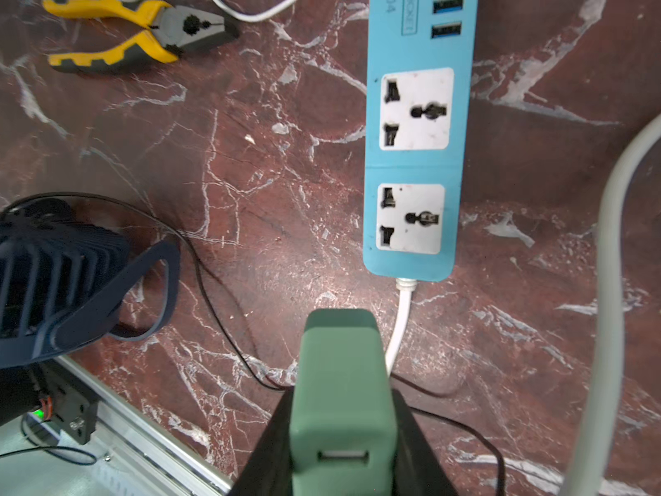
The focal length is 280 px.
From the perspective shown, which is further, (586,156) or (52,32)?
(52,32)

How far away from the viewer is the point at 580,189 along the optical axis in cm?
14.2

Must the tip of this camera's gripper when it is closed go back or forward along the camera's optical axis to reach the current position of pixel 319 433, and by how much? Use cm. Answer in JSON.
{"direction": "back", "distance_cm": 3.2}

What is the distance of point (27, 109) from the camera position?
28.2 centimetres

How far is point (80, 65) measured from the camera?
224 millimetres

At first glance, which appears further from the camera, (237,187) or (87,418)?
(87,418)

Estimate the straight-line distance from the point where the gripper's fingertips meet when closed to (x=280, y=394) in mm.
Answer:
166

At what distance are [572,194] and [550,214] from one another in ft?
0.05

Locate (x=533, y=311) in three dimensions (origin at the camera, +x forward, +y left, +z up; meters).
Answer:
(0.161, -0.121, -0.035)

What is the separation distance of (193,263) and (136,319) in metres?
0.10

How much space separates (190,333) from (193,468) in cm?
14.6

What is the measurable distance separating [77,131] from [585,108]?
0.39m

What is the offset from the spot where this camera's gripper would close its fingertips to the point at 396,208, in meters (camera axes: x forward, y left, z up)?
(0.052, -0.031, 0.069)

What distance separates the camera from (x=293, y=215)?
20.3cm

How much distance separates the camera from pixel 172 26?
19.0 cm

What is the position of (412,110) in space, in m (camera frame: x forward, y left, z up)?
(0.136, -0.041, 0.064)

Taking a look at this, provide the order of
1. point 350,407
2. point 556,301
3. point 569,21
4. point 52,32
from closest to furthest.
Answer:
point 350,407 < point 569,21 < point 556,301 < point 52,32

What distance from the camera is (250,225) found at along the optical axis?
0.22 meters

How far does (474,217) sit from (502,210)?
0.58 inches

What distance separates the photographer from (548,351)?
0.16 metres

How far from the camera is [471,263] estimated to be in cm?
16.8

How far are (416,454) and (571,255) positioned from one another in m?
0.15

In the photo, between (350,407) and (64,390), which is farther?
(64,390)

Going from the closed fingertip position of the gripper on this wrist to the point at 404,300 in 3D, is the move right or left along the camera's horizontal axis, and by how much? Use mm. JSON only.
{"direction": "right", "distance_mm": 43}

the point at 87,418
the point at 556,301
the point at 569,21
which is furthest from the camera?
the point at 87,418

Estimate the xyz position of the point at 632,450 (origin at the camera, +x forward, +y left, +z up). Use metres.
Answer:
(0.157, -0.176, -0.110)

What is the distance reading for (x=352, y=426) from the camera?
6.4 cm
